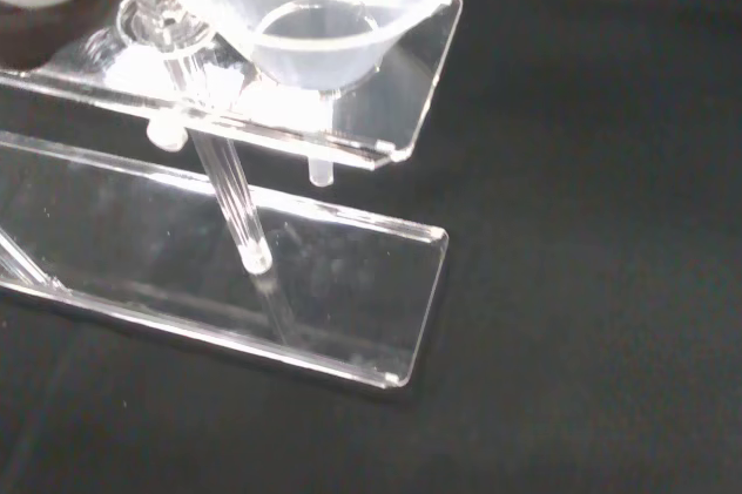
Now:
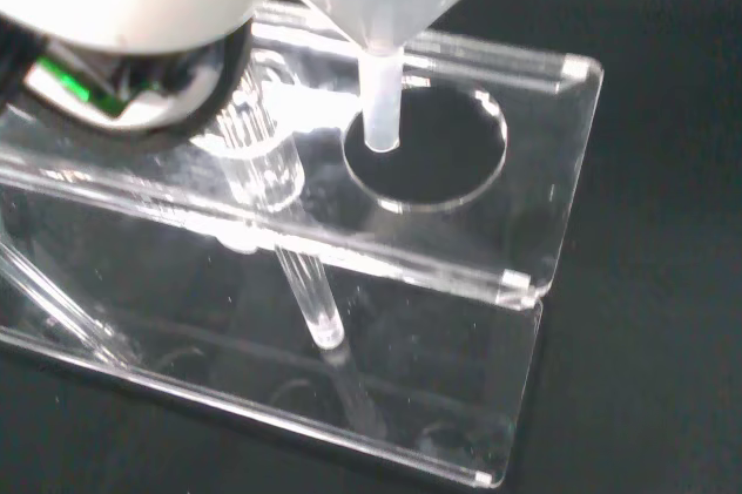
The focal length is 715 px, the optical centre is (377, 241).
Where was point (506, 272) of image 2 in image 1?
[378, 142]
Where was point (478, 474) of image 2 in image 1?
[387, 375]
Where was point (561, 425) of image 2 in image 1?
[461, 335]
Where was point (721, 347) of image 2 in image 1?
[599, 270]
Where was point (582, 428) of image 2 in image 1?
[479, 337]
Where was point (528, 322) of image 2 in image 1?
[436, 250]
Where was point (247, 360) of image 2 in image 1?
[183, 287]
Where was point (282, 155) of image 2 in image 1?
[200, 57]
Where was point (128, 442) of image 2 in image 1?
[71, 359]
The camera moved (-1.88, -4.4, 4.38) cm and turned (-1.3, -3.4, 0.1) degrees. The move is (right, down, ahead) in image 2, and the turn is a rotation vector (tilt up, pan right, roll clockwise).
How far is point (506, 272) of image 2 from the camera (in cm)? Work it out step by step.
Same point in image 1: (378, 142)
Lens distortion: small
With the camera's turn undone = (378, 142) rotated by (1.3, 3.4, -0.1) degrees = (420, 125)
Shift in y = 125 - 272 = -147 px
Pixels from centre = 125 - 241 = -116 px
Depth = (focal length * move down - pixels from centre * move ahead) / shift = (715 * (-4.4) - (-116) * 4.38) / (-147) = (-3146 - (-508.08)) / (-147) = -2637.92 / (-147) = 17.9 cm
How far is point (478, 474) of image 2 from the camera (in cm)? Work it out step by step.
Same point in image 1: (387, 375)
Lens distortion: small
With the camera's turn undone = (387, 375) rotated by (1.3, 3.4, -0.1) degrees = (430, 359)
Shift in y = 359 - 474 = -115 px
Pixels from centre = 359 - 241 = 118 px
Depth = (focal length * move down - pixels from centre * move ahead) / shift = (715 * (-4.4) - 118 * 4.38) / (-115) = (-3146 - 516.84) / (-115) = -3662.84 / (-115) = 31.9 cm
